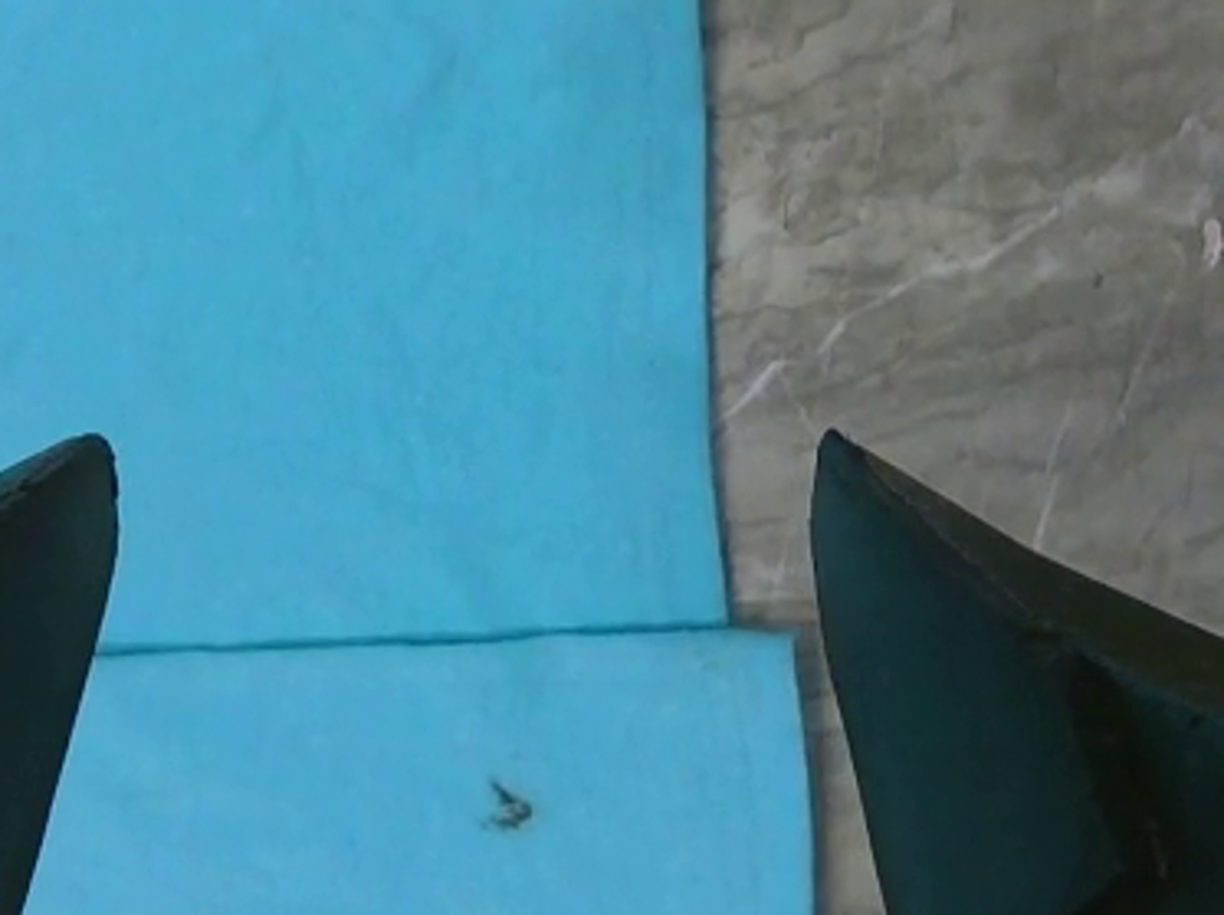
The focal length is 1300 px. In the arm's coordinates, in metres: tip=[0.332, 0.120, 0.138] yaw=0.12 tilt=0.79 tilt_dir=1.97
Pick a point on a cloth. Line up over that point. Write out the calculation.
Cloth: pixel (296, 910)
Where the gripper would land: (644, 330)
Offset right in the image ≈ -0.082 m
Offset up in the image ≈ -0.144 m
Image right, in the arm's axes = (cos(yaw), sin(yaw)) = (cos(0.12), sin(0.12)) = (0.993, 0.120)
Image up, in the arm's axes = (-sin(yaw), cos(yaw)) = (-0.120, 0.993)
Move = offset right × image right + offset up × image up = -0.082 × (0.993, 0.120) + (-0.144) × (-0.120, 0.993) = (-0.064, -0.153) m
Goal = tip + move = (0.332, 0.120) + (-0.064, -0.153) = (0.268, -0.033) m
Distance to move = √((-0.064)² + (-0.153)²) = 0.166 m
Lined up already (within 0.02 m)? 0.166 ≥ 0.02, so no
